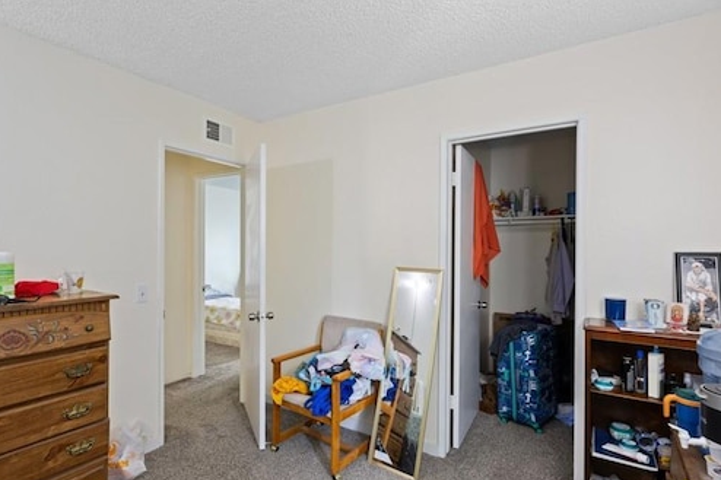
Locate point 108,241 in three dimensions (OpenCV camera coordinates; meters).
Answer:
(-1.59, 0.01, 2.38)

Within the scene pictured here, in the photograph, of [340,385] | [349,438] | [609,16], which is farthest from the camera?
[349,438]

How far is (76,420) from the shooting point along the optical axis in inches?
70.2

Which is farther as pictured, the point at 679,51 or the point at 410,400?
the point at 410,400

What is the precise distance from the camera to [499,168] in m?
4.07

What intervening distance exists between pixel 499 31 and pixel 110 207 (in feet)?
8.15

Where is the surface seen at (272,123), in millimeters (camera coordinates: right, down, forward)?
(-779, -1017, 3388)

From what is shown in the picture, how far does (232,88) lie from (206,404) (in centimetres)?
265

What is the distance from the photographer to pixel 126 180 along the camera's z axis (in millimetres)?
2479

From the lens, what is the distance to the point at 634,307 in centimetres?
207

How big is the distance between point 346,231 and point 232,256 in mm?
4215

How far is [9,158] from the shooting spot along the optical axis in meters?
1.97

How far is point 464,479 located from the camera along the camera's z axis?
7.66 ft

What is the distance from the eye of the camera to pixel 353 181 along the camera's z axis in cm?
296

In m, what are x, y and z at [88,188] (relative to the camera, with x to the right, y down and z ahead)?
(-1.66, -0.31, 2.29)

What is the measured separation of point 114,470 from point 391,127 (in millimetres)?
2765

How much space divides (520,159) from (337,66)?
7.64 ft

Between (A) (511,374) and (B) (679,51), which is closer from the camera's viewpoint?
(B) (679,51)

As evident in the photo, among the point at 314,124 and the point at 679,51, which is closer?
the point at 679,51

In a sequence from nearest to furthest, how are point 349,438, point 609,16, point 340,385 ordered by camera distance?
1. point 609,16
2. point 340,385
3. point 349,438

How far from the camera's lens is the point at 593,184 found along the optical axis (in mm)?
2184

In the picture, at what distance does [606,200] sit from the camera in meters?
2.16

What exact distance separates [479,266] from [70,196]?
9.23 feet
